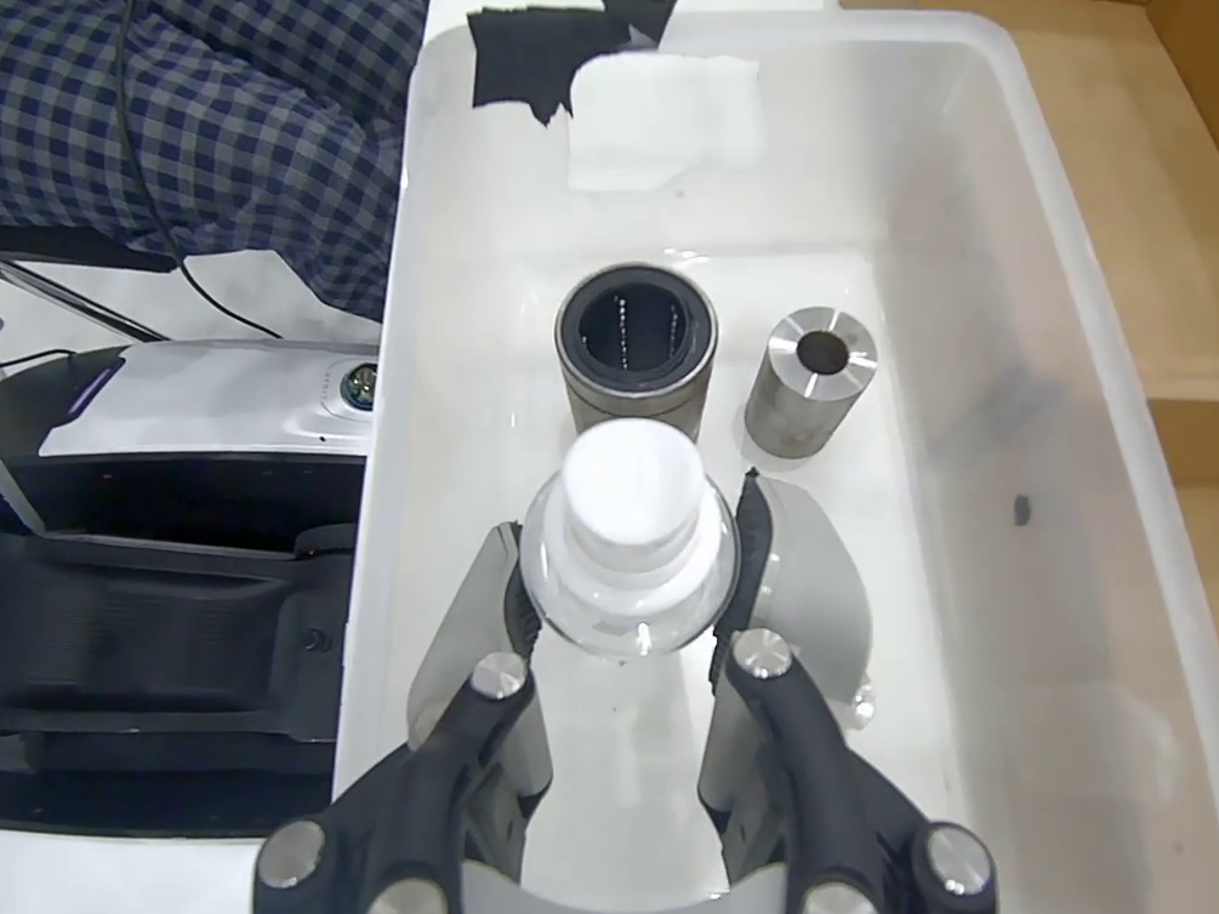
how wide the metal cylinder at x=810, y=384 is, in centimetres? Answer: 3.5 centimetres.
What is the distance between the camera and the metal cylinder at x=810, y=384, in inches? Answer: 7.7 inches.
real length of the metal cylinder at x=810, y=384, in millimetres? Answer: 61 millimetres.
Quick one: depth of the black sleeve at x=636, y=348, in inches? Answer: 8.3 inches.
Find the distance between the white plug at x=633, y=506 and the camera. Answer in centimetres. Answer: 8.6 centimetres.
